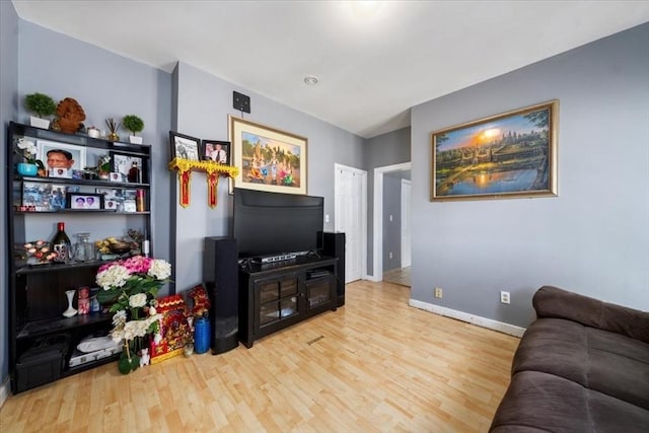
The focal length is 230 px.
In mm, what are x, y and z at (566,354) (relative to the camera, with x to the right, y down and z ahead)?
(1301, 742, 1246)

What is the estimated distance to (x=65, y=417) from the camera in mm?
1379

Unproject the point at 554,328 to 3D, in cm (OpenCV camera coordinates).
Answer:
(151, 73, 152)

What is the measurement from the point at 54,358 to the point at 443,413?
263cm

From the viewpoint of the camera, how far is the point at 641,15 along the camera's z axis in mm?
1733

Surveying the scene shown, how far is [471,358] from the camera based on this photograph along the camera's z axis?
6.50ft

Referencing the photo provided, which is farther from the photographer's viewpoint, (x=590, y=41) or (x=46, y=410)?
(x=590, y=41)

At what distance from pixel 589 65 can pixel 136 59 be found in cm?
416

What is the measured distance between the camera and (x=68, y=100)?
1801 millimetres

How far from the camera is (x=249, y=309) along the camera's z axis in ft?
7.01

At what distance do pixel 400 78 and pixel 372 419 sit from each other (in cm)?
300

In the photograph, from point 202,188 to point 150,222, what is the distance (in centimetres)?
56

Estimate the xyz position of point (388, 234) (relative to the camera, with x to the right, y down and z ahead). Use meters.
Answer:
(1.35, 0.38, 4.84)

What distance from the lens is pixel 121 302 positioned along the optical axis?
1.77 metres

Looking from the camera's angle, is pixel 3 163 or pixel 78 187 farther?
pixel 78 187

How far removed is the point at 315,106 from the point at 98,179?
250 centimetres

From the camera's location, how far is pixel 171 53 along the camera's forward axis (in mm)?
2170

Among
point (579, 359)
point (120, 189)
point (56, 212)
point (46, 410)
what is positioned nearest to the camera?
point (579, 359)

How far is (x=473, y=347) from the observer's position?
2.15m

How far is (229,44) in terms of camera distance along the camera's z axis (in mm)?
2043

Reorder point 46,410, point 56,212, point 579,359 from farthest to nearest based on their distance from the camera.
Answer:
point 56,212, point 46,410, point 579,359

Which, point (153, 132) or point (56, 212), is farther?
point (153, 132)

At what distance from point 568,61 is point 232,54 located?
308 centimetres
